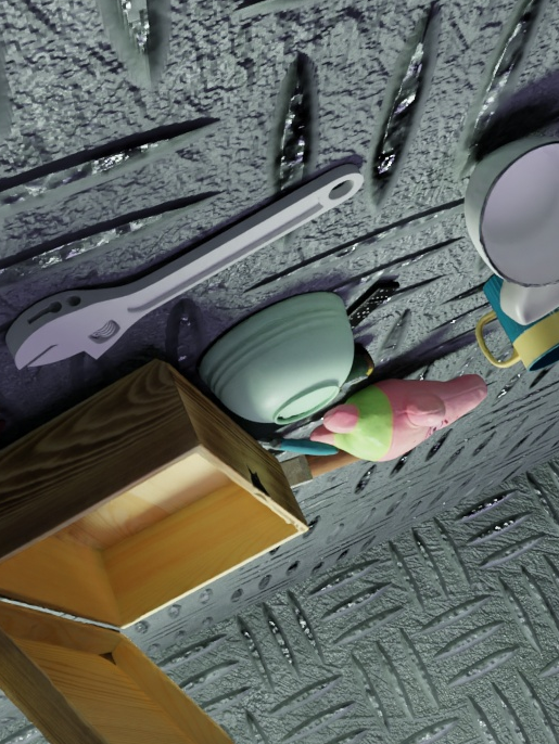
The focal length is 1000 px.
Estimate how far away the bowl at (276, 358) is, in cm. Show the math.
Edges: (201, 358), (355, 358)
Real size across the line of sight ≈ 14.1 cm
Apparent size = 355 - 201 = 154 px
Distance from the camera = focal length * real size / apparent size = 1000 * 14.1 / 154 = 91.6 cm
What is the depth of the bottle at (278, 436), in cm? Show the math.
Edges: (274, 448), (371, 356)
Real size across the line of sight ≈ 13.8 cm
Apparent size = sqrt((371 - 274)^2 + (448 - 356)^2) = 134 px
Distance from the camera = focal length * real size / apparent size = 1000 * 13.8 / 134 = 103.0 cm
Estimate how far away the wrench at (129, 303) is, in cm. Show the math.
Edges: (9, 350), (360, 188)
Real size across the line of sight ≈ 26.8 cm
Apparent size = sqrt((360 - 9)^2 + (350 - 188)^2) = 387 px
Distance from the camera = focal length * real size / apparent size = 1000 * 26.8 / 387 = 69.3 cm
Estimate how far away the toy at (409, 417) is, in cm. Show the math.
Edges: (310, 439), (487, 387)
Real size across the line of sight ≈ 23.3 cm
Apparent size = sqrt((487 - 310)^2 + (439 - 387)^2) = 184 px
Distance from the camera = focal length * real size / apparent size = 1000 * 23.3 / 184 = 126.6 cm
